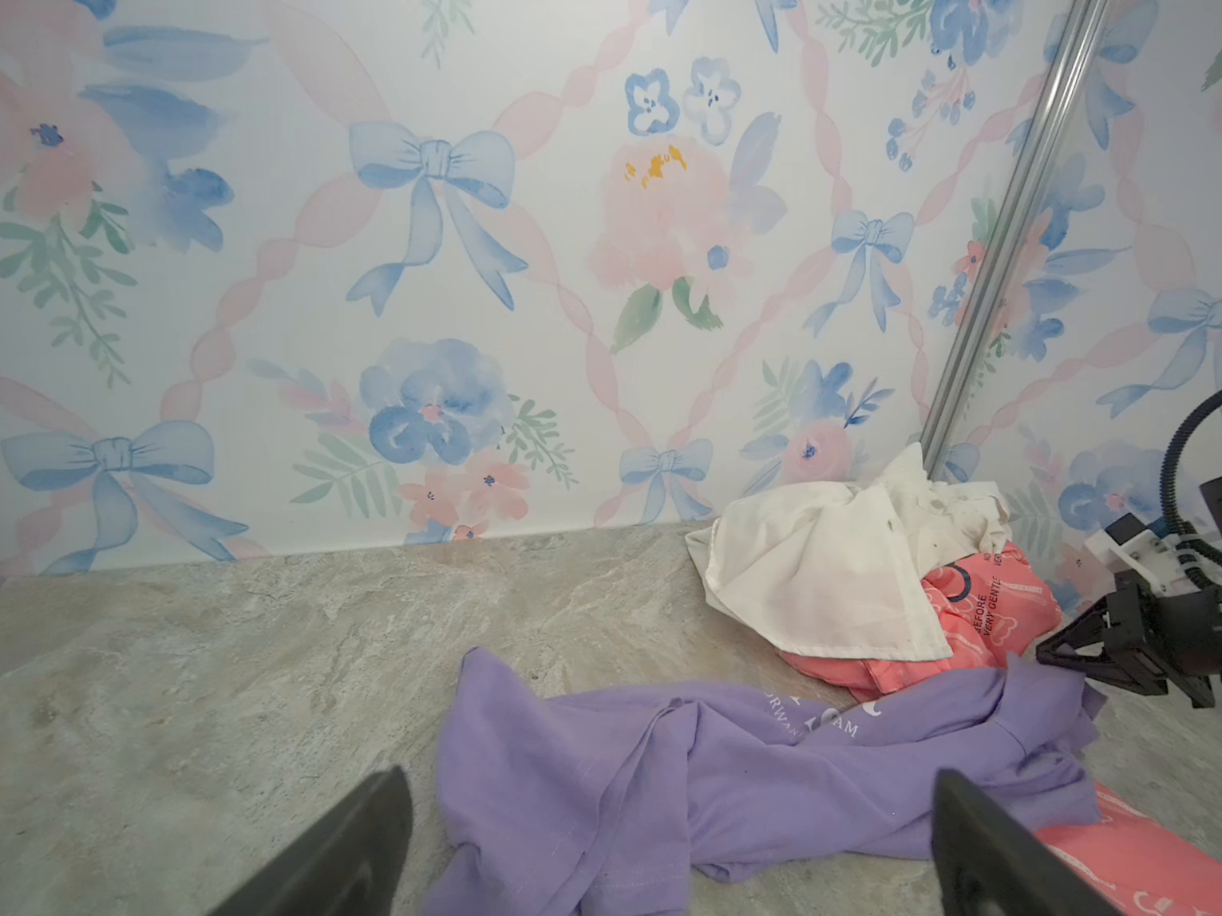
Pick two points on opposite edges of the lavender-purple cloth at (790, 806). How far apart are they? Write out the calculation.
Physical span: about 47.3 cm
Edges: (439, 802), (1097, 810)
Span in the image = sqrt((1097 - 439)^2 + (810 - 802)^2) = 658 px
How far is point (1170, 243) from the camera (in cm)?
65.7
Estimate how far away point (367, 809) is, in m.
0.081
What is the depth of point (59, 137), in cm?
40.0
